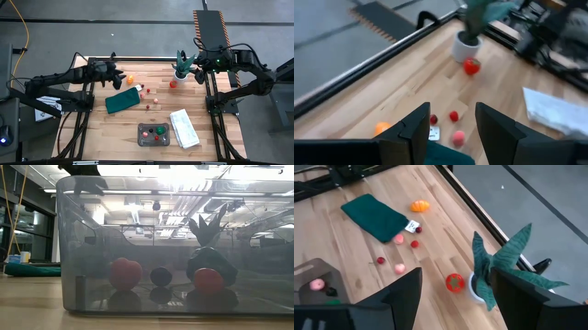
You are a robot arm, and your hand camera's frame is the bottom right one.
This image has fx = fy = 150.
(1) Ignore everything else; how wide is the tomato at (453,282)? Reply in plain English.
Solution: I'd say 2.2 inches.
(2) what depth is the tomato at (453,282) at
Reply in plain English.
Solution: That's 16.8 inches.
